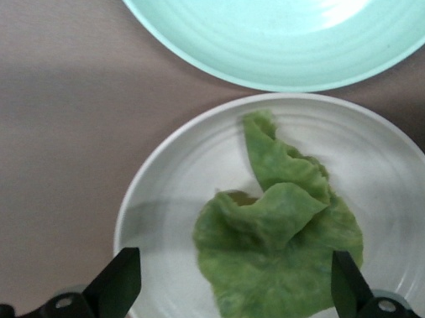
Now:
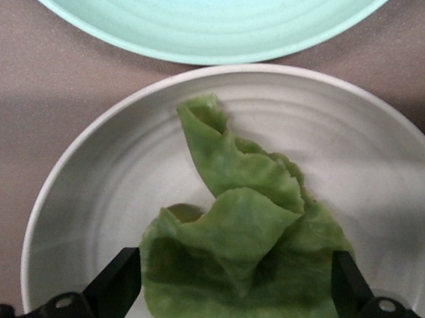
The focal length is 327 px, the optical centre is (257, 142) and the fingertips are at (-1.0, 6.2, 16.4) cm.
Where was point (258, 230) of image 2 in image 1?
[295, 214]
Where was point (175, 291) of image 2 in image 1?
[221, 256]
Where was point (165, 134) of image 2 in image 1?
[227, 136]
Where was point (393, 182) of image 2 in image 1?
[396, 186]
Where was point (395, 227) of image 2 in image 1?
[394, 219]
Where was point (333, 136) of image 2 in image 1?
[355, 147]
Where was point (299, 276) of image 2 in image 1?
[318, 250]
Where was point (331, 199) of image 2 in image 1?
[347, 194]
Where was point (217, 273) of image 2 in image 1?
[258, 243]
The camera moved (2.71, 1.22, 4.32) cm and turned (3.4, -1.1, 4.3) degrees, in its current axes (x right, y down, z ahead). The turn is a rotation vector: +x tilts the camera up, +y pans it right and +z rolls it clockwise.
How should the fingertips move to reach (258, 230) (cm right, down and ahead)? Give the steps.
Match in image 1: (295, 214)
Lens distortion: small
Without the rotation = (295, 214) rotated by (-3.4, 1.1, -4.3) degrees = (308, 231)
Shift in x = 308 - 258 = 50 px
Pixels from centre = 308 - 257 = 51 px
Depth = (focal length × move right - pixels from centre × move ahead) / shift = (327 × 2.71 - 51 × 4.32) / 50 = (886.17 - 220.32) / 50 = 665.85 / 50 = 13.3 cm
Right of the camera = (x - centre x) × depth / focal length = (258 - 257) × 13.3 / 327 = 0.0 cm
Down from the camera = (y - centre y) × depth / focal length = (230 - 142) × 13.3 / 327 = 3.6 cm
Offset = (right, down, depth) - fingertips = (0.0, 3.6, 13.3) - (-1.0, 6.2, 16.4) = (1.0, -2.6, -3.1) cm
Between the fingers? no
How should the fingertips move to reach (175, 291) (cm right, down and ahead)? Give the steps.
Match in image 1: (221, 256)
Lens distortion: small
Without the rotation = (221, 256) rotated by (-3.4, 1.1, -4.3) degrees = (236, 280)
Shift in x = 236 - 175 = 61 px
Pixels from centre = 236 - 257 = -21 px
Depth = (focal length × move right - pixels from centre × move ahead) / shift = (327 × 2.71 - (-21) × 4.32) / 61 = (886.17 - (-90.72)) / 61 = 976.89 / 61 = 16.0 cm
Right of the camera = (x - centre x) × depth / focal length = (175 - 257) × 16.0 / 327 = -4.0 cm
Down from the camera = (y - centre y) × depth / focal length = (291 - 142) × 16.0 / 327 = 7.3 cm
Offset = (right, down, depth) - fingertips = (-4.0, 7.3, 16.0) - (-1.0, 6.2, 16.4) = (-3.0, 1.1, -0.4) cm
Between the fingers? maybe
